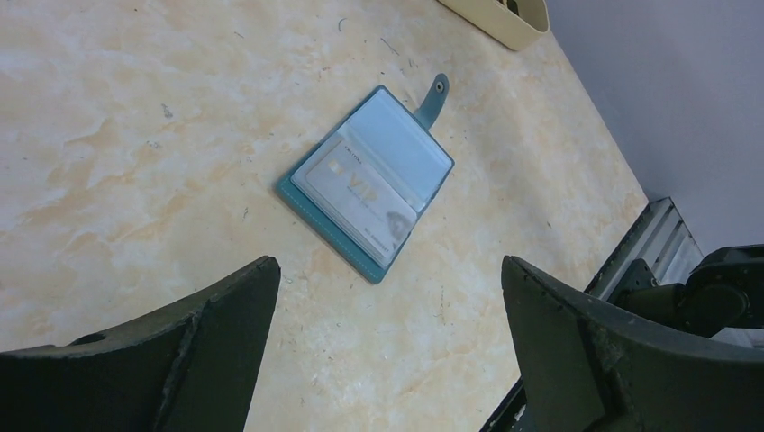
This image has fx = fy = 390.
- Which lies at a smaller distance from the gripper's fingertips, the pale credit card or the card holder at (380, 144)?
= pale credit card
- OK, so which way does the beige tray at (515, 31) need to be slid to line up with the gripper, left or right in this view?
= left
- If the robot picked up the card holder at (380, 144), which way would it have to carry it in the image to reach the beige tray at (515, 31), down or up?
= up
- Moving the beige tray at (515, 31) so it sits at the card holder at (380, 144): farther from the camera, or closer to the camera?
= closer
